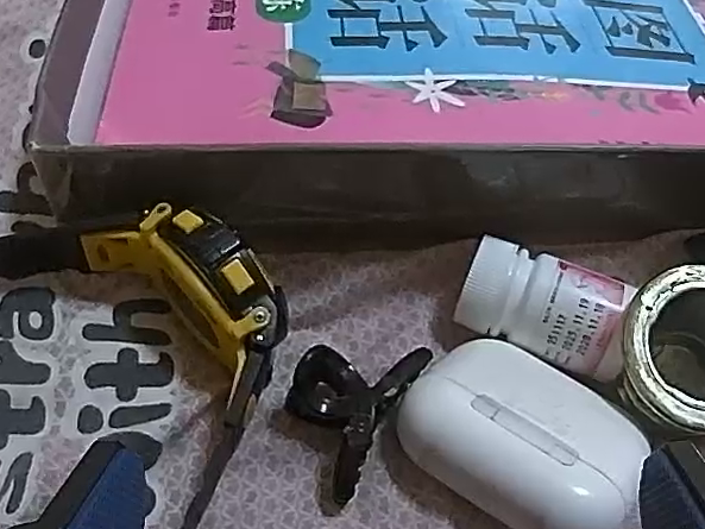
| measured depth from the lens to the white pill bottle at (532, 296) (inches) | 7.2 |
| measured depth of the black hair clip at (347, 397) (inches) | 6.7 |
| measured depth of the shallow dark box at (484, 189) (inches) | 7.5 |
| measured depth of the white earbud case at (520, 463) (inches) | 6.1 |
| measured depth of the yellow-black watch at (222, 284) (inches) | 6.2 |
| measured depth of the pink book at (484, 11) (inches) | 10.3 |
